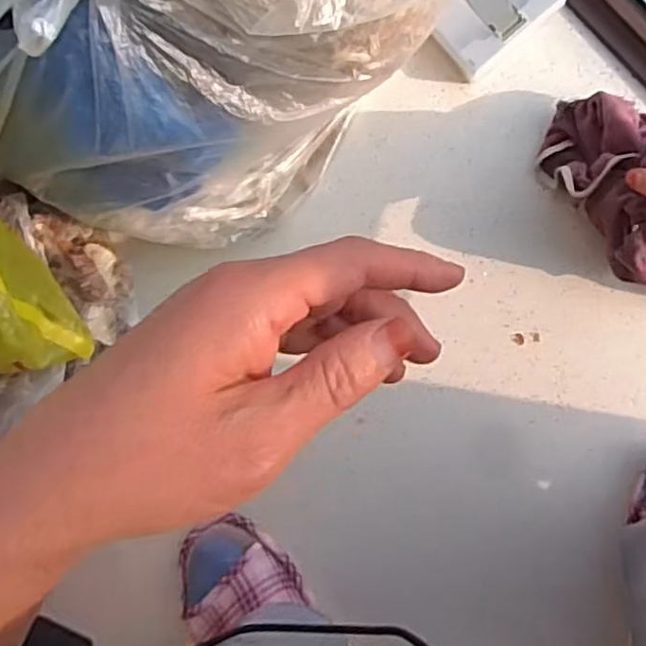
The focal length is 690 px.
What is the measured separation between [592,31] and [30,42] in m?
0.45

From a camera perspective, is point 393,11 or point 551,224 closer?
point 393,11

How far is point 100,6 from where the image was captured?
38.7 centimetres

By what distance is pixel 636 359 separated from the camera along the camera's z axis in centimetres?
58.8

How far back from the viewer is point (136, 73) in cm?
41.8

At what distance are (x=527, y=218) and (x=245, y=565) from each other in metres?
0.39

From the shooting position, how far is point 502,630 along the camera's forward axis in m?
0.64

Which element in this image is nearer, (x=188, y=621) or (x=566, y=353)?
(x=566, y=353)

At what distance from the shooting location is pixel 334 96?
0.46 m

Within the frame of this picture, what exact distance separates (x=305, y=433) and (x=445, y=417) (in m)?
0.45

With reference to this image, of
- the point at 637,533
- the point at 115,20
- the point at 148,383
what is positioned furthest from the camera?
the point at 637,533

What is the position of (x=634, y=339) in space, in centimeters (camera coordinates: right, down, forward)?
(27.4, 1.2, 58.6)

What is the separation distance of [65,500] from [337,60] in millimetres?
330

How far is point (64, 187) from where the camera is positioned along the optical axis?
524mm

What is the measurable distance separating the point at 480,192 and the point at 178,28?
30.7 centimetres

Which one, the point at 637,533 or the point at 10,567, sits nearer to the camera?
the point at 10,567

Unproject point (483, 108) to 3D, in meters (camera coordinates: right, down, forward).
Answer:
(0.145, -0.193, 0.581)

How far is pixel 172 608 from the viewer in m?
0.67

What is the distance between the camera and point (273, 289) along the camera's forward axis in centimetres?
20.9

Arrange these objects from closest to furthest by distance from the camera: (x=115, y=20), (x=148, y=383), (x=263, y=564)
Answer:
(x=148, y=383)
(x=115, y=20)
(x=263, y=564)

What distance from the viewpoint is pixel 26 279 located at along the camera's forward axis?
56.0 centimetres

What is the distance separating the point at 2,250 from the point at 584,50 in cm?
50.6

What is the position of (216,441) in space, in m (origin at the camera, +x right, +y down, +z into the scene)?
(-0.028, 0.030, 0.198)
